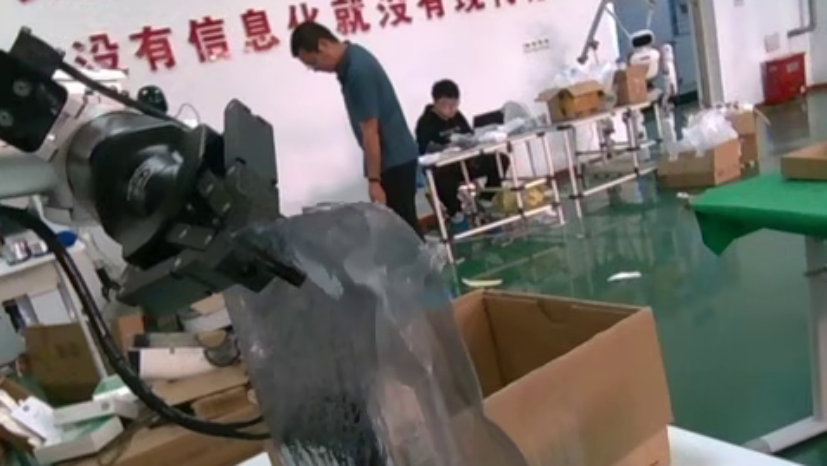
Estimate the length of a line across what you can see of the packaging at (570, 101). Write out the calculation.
Actual span: about 42.1 cm
Endpoints: (547, 107), (604, 94)
Apparent span = sqrt((604 - 547)^2 + (107 - 94)^2) = 58 px
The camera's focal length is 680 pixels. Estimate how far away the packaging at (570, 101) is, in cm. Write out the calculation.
Distance = focal length * actual span / apparent span = 680 * 42.1 / 58 = 493.6 cm
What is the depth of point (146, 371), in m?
2.056
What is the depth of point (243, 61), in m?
4.822
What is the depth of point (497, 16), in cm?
554.2
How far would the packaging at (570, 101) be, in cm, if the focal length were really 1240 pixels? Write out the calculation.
Distance = focal length * actual span / apparent span = 1240 * 42.1 / 58 = 900.1 cm
